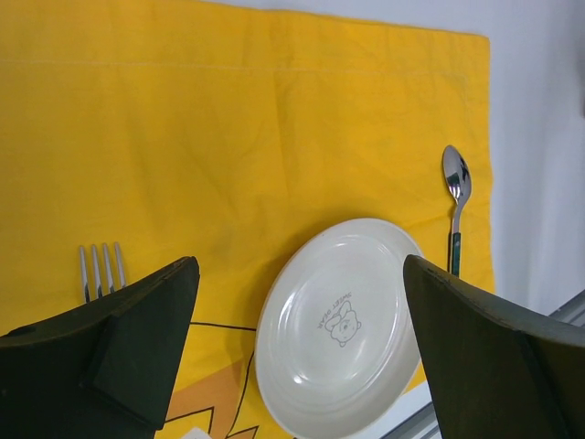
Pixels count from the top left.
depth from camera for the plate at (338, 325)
About 327 mm

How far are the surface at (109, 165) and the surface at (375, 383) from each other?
About 307 mm

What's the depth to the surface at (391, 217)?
About 353 mm

